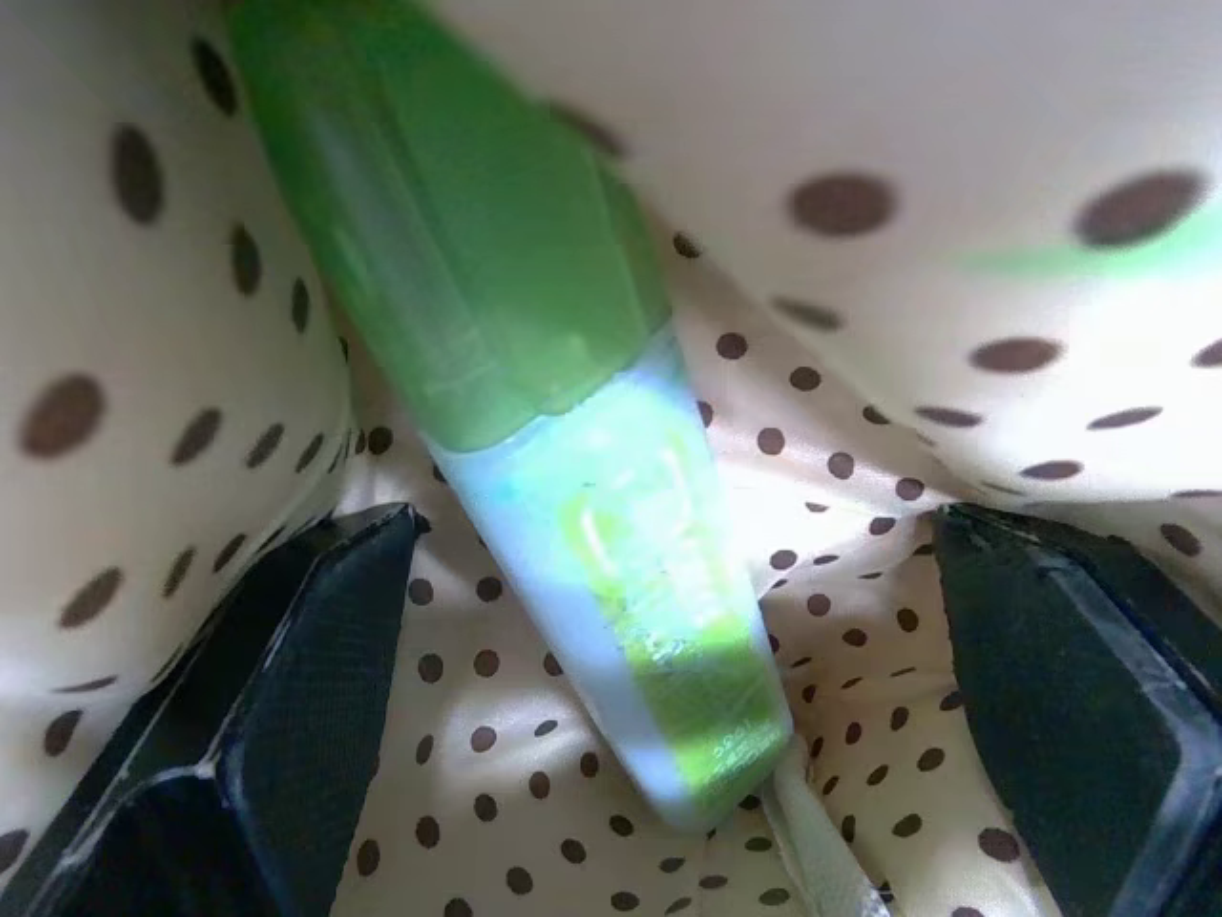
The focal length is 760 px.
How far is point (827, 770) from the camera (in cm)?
12.1
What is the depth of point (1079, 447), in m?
0.065
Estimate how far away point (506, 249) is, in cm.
6.2
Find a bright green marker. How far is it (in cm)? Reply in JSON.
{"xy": [518, 287], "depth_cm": 6.3}
